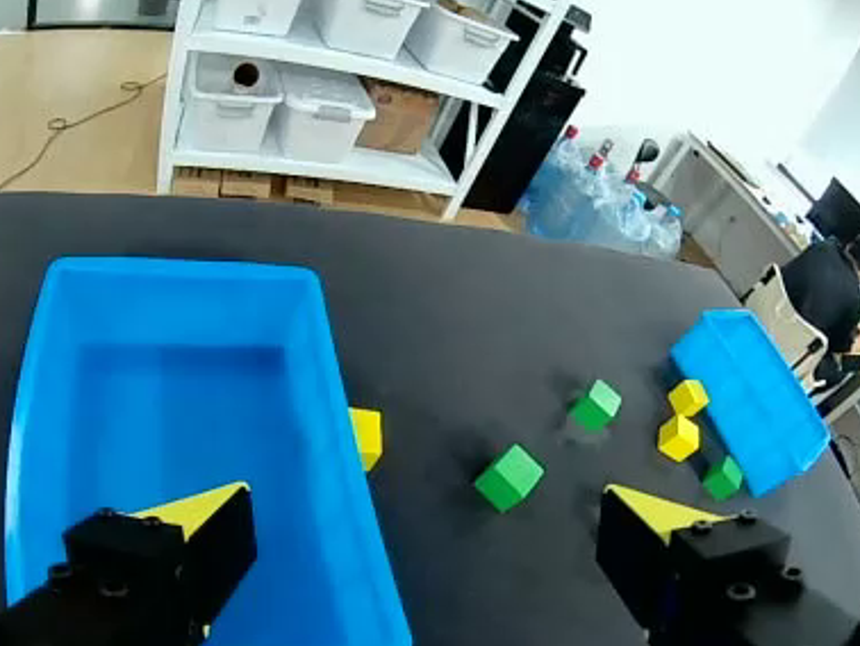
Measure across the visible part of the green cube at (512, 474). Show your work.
True size ≈ 4.2 cm
Edge pixels: (488, 499), (532, 456)
Size in pixels = √((532 - 488)² + (499 - 456)²) = 62 px
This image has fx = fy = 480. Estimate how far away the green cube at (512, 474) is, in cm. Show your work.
Distance from the camera = focal length · true size / size in pixels = 480 · 4.2 / 62 = 32.5 cm
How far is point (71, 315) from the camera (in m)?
0.238
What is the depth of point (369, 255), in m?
0.439
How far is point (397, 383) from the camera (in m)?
0.354
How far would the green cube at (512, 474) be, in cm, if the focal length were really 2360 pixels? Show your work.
Distance from the camera = focal length · true size / size in pixels = 2360 · 4.2 / 62 = 159.9 cm
